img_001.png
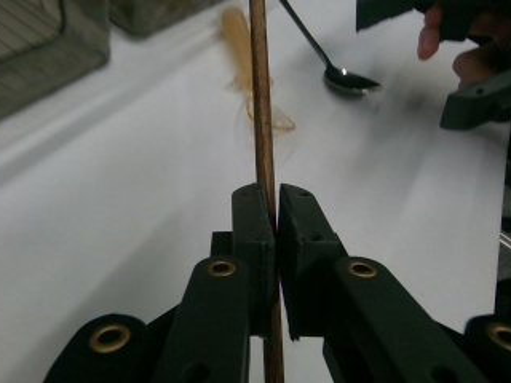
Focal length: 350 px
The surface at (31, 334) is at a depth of 5 in.
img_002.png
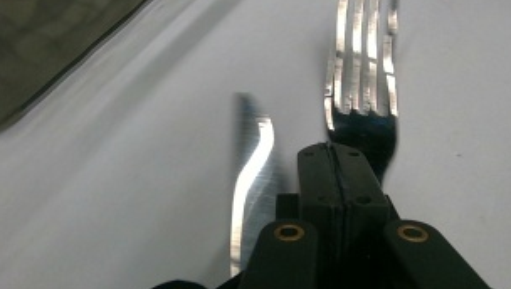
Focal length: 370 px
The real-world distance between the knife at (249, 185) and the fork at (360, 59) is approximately 2 in.
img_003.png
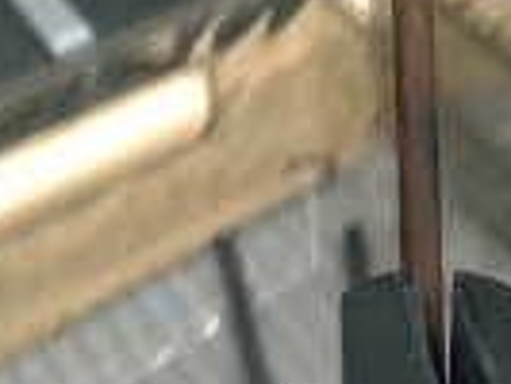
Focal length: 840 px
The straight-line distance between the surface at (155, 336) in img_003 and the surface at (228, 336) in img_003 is 1 in.
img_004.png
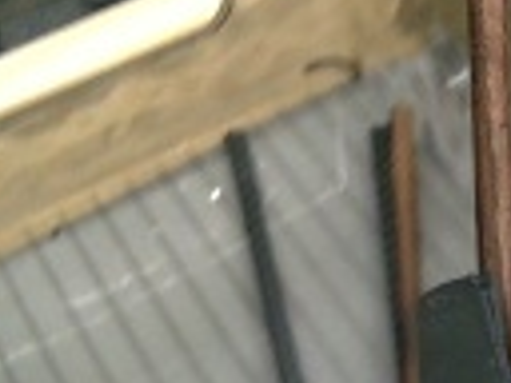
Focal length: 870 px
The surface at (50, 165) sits 10 in from the camera.
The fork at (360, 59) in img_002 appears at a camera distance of 5 in.
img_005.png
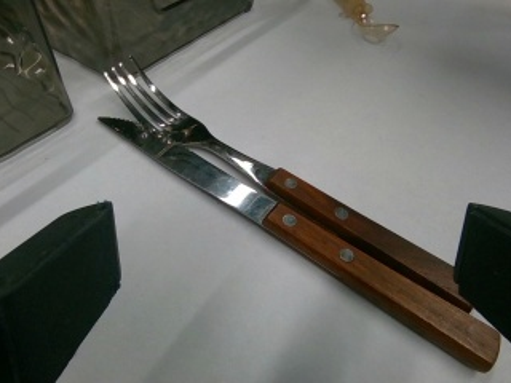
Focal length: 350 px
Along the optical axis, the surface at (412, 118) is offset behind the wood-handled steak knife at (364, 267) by 3 in.
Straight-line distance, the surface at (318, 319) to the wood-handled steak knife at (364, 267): 1 in.
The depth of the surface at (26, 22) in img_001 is 8 in.
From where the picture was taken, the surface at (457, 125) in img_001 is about 6 in away.
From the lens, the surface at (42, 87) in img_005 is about 6 in away.
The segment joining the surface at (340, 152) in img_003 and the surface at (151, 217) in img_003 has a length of 3 in.
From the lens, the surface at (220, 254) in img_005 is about 6 in away.
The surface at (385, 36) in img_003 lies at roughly 9 in from the camera.
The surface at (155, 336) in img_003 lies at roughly 10 in from the camera.
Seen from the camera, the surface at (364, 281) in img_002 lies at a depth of 3 in.
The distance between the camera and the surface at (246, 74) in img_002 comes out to 5 in.
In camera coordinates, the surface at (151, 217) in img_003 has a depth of 11 in.
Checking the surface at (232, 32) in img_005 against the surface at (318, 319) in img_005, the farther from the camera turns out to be the surface at (232, 32) in img_005.
